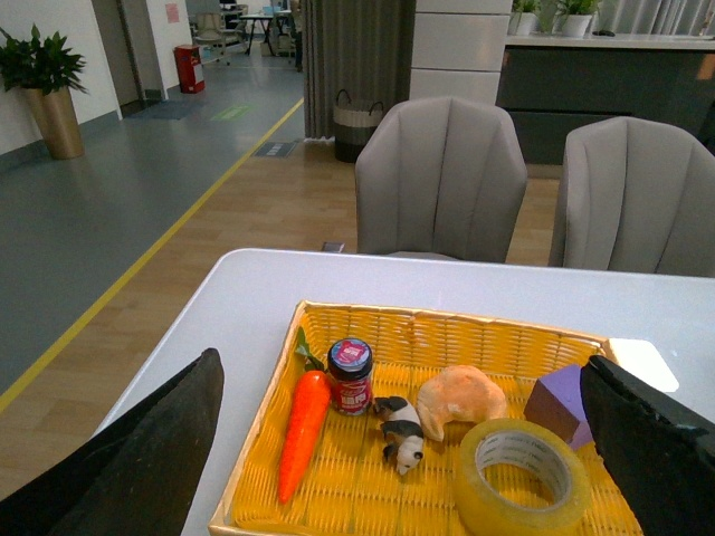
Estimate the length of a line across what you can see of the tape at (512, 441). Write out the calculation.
Actual size ~ 11.2 cm
Edges: (457, 477), (587, 477)
Size in pixels = 587 - 457 = 130 px
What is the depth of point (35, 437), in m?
1.340
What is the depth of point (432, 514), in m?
0.407
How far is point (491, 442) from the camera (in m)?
0.423
